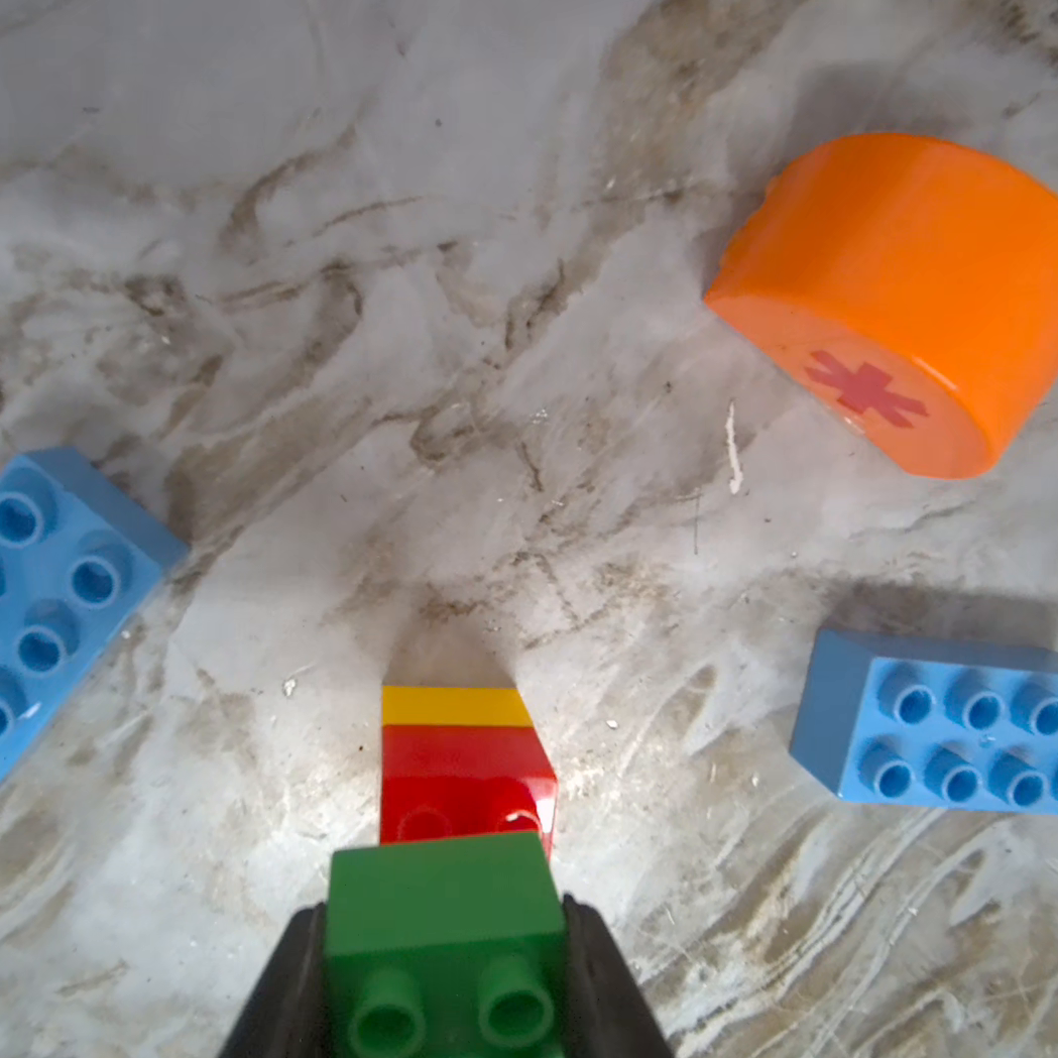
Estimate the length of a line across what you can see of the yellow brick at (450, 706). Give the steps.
Real size ≈ 3.1 cm
Edges: (382, 705), (524, 708)
Size in pixels = √((524 − 382)² + (708 − 705)²) = 142 px
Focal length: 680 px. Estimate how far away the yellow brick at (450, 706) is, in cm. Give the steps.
Depth = focal length × real size ÷ size in pixels = 680 × 3.1 ÷ 142 = 14.8 cm
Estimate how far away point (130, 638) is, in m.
0.15
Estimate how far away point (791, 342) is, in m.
0.13
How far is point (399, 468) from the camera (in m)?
0.14
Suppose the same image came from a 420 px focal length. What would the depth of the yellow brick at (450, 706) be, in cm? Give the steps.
Depth = focal length × real size ÷ size in pixels = 420 × 3.1 ÷ 142 = 9.2 cm
